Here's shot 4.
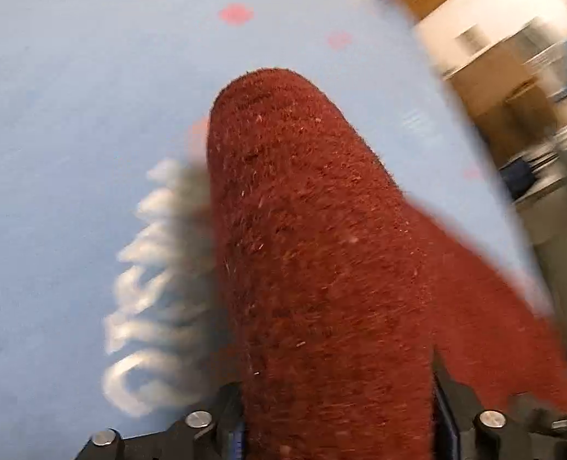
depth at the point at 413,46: 38 in
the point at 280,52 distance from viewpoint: 15 in
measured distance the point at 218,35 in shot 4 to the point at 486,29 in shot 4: 75 in
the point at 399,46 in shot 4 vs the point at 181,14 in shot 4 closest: The point at 181,14 in shot 4
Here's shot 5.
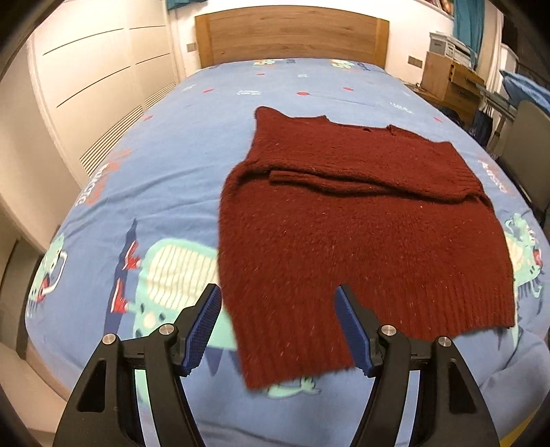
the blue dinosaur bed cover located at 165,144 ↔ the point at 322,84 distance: 26 in
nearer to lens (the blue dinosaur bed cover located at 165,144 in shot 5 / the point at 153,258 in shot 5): The point at 153,258 in shot 5
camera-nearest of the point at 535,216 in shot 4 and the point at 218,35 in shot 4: The point at 218,35 in shot 4
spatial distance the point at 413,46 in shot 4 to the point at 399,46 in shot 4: 8 in
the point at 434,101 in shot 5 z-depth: 46 in
